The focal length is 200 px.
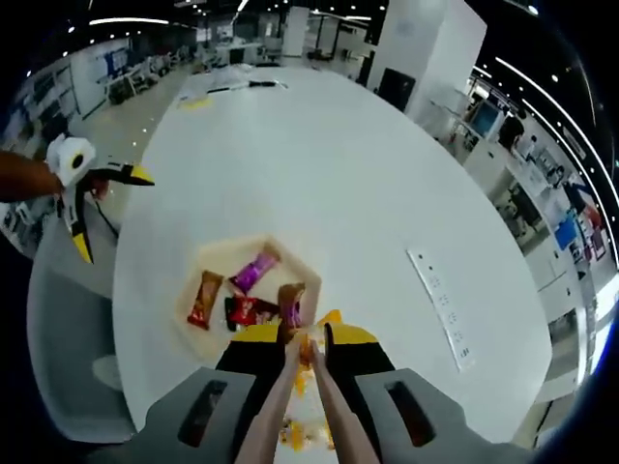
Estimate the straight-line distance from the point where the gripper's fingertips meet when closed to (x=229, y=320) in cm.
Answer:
18.2

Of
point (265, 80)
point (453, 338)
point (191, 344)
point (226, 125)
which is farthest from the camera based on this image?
point (265, 80)

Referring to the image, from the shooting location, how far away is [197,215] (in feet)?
1.177

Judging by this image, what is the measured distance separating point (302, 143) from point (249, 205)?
0.271m

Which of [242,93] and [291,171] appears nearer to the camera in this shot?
[291,171]

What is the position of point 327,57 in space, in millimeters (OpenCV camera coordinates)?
(634, -5288, 4449)

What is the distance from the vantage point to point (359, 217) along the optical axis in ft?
1.347

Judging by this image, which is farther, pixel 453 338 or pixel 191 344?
pixel 453 338

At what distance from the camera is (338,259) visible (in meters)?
0.350

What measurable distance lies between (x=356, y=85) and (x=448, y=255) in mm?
1310

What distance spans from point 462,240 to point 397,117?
2.443ft

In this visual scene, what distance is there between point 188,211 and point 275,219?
18.0cm

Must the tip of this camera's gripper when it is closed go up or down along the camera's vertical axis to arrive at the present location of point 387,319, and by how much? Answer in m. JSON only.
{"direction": "down", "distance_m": 0.087}

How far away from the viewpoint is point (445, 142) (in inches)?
79.61

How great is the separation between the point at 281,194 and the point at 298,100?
610mm

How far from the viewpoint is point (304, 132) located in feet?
1.899

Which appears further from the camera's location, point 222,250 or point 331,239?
point 331,239

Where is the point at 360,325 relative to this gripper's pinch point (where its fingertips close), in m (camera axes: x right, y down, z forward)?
(0.072, 0.088, 0.160)

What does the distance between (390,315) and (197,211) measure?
0.402 metres

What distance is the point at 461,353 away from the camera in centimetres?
26.2

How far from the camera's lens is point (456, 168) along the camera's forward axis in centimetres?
66.1

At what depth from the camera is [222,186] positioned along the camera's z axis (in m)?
0.409

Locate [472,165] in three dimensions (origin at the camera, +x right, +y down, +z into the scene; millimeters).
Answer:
(1708, -694, 1507)

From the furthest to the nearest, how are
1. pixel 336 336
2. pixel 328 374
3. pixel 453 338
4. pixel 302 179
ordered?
pixel 302 179 → pixel 453 338 → pixel 336 336 → pixel 328 374

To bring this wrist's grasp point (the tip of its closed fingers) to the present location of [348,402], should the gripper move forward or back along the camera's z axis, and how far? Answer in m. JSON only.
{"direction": "back", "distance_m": 0.078}

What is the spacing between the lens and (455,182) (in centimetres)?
58.9

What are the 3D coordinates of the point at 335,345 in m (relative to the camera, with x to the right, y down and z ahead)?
(0.013, 0.051, 0.083)
